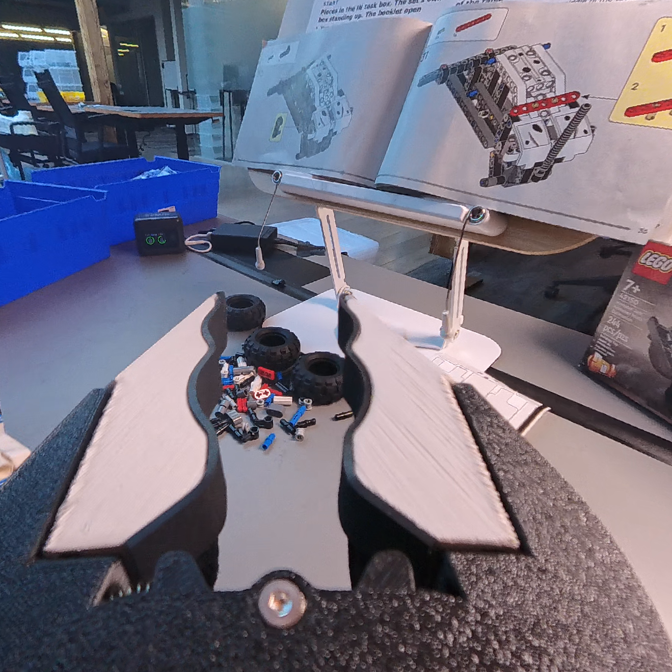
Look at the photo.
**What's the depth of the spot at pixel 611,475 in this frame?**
32.3cm

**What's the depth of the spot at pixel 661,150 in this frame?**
25.3cm

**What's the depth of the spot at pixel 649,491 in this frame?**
31.4cm

